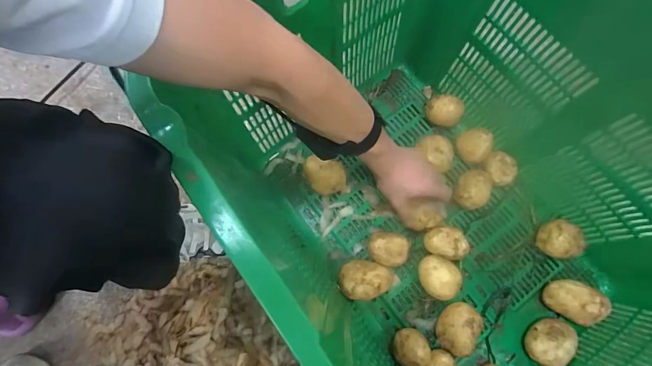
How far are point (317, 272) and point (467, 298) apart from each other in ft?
0.89

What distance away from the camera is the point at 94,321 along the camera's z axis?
0.58m

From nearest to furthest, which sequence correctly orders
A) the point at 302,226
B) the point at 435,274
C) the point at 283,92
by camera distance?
the point at 283,92, the point at 435,274, the point at 302,226

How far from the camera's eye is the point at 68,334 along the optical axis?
57.4 centimetres

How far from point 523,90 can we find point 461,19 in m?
0.14

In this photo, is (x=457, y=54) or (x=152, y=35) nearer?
(x=152, y=35)

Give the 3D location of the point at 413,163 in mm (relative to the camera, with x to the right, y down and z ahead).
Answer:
(132, -30, 487)

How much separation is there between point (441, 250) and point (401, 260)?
0.07 m

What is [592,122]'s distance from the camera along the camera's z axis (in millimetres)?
422

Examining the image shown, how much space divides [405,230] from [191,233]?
37.8 centimetres

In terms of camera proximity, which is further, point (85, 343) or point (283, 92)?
point (85, 343)

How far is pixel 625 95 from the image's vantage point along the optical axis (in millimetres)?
374

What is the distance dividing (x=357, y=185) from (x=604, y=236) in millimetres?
407

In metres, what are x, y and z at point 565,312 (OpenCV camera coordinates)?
(0.383, 0.207, 0.513)

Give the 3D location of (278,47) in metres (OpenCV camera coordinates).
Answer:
(-0.038, -0.109, 0.258)

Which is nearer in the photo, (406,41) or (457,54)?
(457,54)

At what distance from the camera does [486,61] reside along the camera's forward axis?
511 mm

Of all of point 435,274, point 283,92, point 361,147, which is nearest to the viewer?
point 283,92

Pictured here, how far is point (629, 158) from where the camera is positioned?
0.41 metres

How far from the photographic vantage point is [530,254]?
567mm

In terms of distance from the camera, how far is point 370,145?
39.6cm

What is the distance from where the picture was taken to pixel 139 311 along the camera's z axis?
0.58 meters

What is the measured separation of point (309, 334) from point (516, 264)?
18.76 inches
